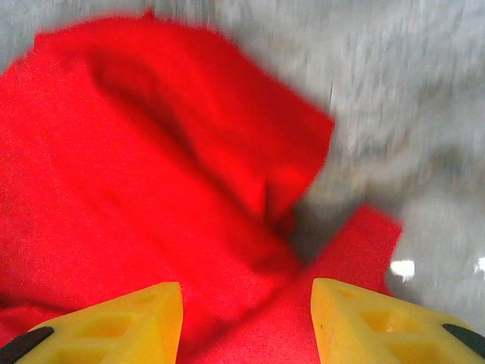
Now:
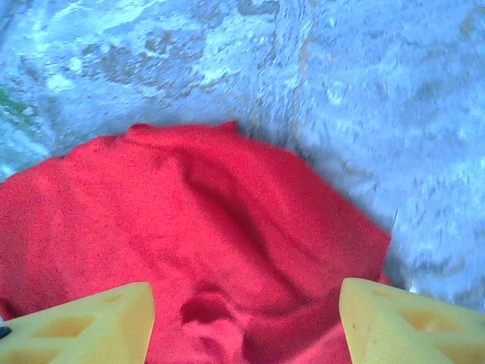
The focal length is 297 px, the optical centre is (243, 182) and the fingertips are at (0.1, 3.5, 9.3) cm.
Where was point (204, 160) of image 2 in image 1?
[115, 58]
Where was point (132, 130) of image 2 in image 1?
[38, 38]
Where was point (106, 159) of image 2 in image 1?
[19, 83]
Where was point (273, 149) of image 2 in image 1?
[193, 33]
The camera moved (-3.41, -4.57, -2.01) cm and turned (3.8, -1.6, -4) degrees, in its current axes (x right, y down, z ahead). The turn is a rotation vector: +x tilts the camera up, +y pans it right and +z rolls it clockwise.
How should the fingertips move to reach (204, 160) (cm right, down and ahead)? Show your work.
In image 1: (115, 58)
Lens distortion: small
With the camera's turn undone = (115, 58) rotated by (-3.8, 1.6, 4) degrees = (136, 74)
Shift in y = 74 - 160 = -86 px
Pixels from centre = 74 - 182 = -108 px
Depth = (focal length * move down - pixels from centre * move ahead) / shift = (297 * (-4.57) - (-108) * (-2.01)) / (-86) = (-1357.29 - 217.08) / (-86) = -1574.37 / (-86) = 18.3 cm
Right of the camera = (x - centre x) * depth / focal length = (204 - 243) * 18.3 / 297 = -2.4 cm
Down from the camera = (y - centre y) * depth / focal length = (160 - 182) * 18.3 / 297 = -1.4 cm
From the fingertips = (right, down, depth) - fingertips = (-2.4, -1.4, 18.3) - (0.1, 3.5, 9.3) = (-2.5, -4.9, 9.0) cm
Would the fingertips close on that exact spot? no
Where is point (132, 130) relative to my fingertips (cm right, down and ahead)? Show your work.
In image 1: (38, 38)
Lens distortion: small
With the camera's turn undone = (38, 38) rotated by (-3.8, 1.6, 4) degrees = (65, 51)
Shift in y = 51 - 130 = -79 px
Pixels from centre = 51 - 182 = -131 px
Depth = (focal length * move down - pixels from centre * move ahead) / shift = (297 * (-4.57) - (-131) * (-2.01)) / (-79) = (-1357.29 - 263.31) / (-79) = -1620.6 / (-79) = 20.5 cm
Right of the camera = (x - centre x) * depth / focal length = (132 - 243) * 20.5 / 297 = -7.7 cm
Down from the camera = (y - centre y) * depth / focal length = (130 - 182) * 20.5 / 297 = -3.6 cm
From the fingertips = (right, down, depth) - fingertips = (-7.7, -3.6, 20.5) - (0.1, 3.5, 9.3) = (-7.8, -7.1, 11.2) cm
Would the fingertips close on that exact spot? no
